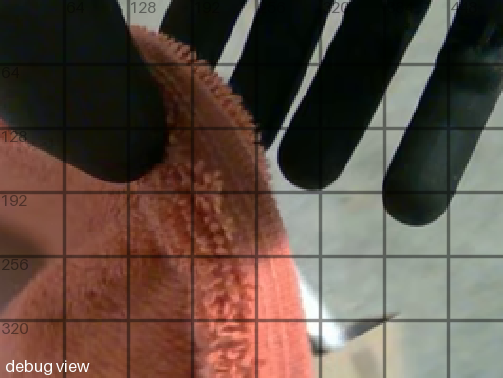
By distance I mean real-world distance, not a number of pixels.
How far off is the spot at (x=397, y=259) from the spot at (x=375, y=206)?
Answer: 7.0 cm
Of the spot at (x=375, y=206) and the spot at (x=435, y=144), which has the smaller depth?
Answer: the spot at (x=435, y=144)
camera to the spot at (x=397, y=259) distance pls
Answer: 68.0 cm
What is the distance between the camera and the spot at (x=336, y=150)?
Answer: 13.6 cm
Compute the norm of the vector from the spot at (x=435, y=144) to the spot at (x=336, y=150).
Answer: 2.4 cm
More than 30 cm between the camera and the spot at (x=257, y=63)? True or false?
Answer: false
